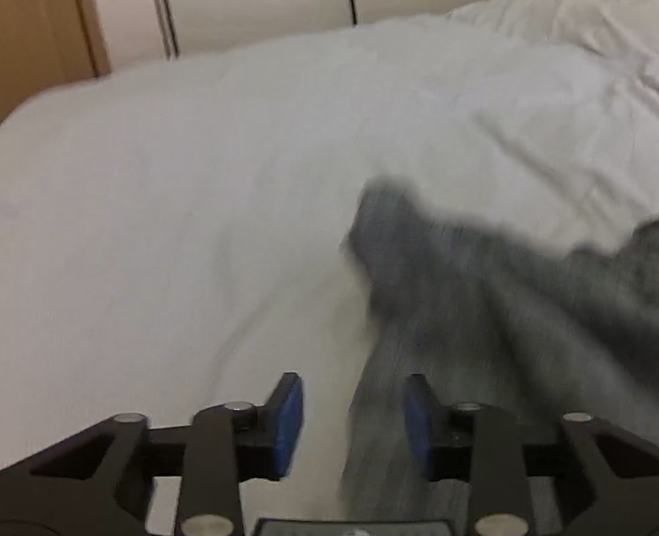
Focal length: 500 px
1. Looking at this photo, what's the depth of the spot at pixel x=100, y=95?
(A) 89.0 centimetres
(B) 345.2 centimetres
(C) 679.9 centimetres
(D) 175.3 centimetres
(A)
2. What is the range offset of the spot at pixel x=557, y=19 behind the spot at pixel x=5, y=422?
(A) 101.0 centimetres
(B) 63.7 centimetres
(B)
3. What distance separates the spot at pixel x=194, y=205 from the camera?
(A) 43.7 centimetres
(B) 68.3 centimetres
(A)
